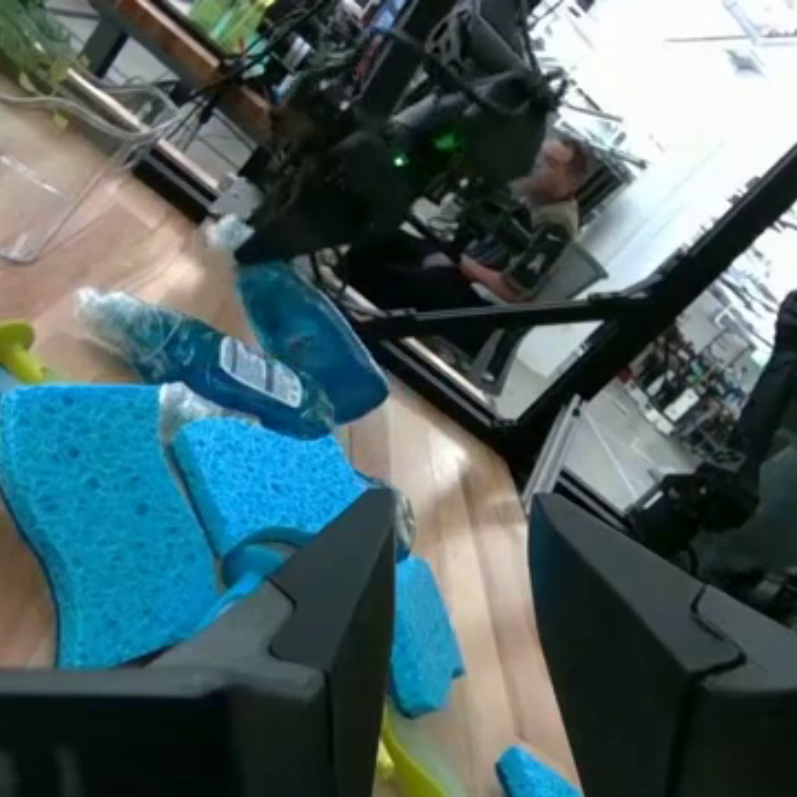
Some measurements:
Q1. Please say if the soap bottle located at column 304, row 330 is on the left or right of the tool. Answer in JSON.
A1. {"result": "left"}

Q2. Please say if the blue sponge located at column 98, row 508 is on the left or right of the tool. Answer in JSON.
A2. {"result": "left"}

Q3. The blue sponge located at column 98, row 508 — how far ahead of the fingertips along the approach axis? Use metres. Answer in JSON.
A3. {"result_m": 0.135}

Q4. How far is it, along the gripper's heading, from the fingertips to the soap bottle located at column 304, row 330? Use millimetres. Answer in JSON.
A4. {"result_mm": 384}

